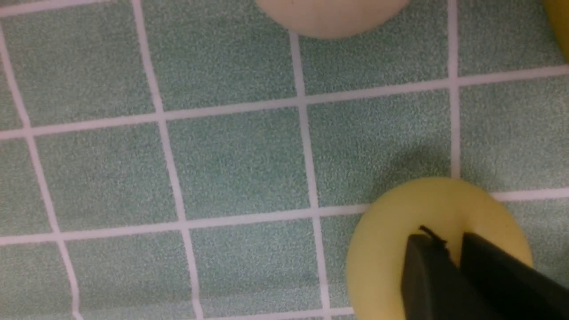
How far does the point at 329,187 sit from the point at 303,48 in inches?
1.74

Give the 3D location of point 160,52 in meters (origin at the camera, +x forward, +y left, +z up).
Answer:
(0.122, 0.038, 0.034)

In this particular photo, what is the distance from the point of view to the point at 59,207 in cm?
13.7

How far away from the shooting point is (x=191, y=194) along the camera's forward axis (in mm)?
134

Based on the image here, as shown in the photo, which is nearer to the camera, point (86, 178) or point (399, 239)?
point (399, 239)

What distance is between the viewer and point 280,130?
0.126 metres

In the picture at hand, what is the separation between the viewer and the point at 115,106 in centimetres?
12.7

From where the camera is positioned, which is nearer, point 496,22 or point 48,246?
point 496,22

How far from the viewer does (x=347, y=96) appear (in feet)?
0.402

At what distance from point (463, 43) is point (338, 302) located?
0.093 meters

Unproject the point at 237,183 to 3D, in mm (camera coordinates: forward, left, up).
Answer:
(132, 17, -6)

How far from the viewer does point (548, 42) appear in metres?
0.116

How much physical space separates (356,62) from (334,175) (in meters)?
0.036

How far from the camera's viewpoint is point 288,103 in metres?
0.124

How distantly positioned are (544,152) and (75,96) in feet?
0.481

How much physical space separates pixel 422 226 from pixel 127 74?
9.7 centimetres

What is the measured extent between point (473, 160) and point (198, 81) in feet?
0.291

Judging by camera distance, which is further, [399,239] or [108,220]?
[108,220]

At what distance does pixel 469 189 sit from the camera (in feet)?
0.355

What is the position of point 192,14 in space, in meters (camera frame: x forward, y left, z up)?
(0.119, 0.028, 0.044)

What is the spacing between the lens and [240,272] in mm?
140
